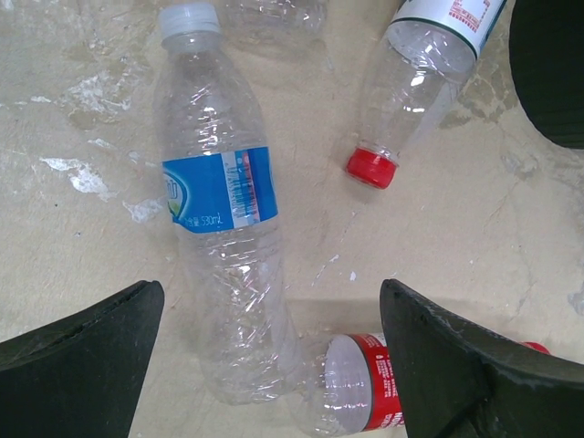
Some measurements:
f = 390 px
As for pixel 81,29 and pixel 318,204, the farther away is pixel 318,204.
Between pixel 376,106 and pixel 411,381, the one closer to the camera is pixel 411,381.
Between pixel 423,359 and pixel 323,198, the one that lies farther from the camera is pixel 323,198.
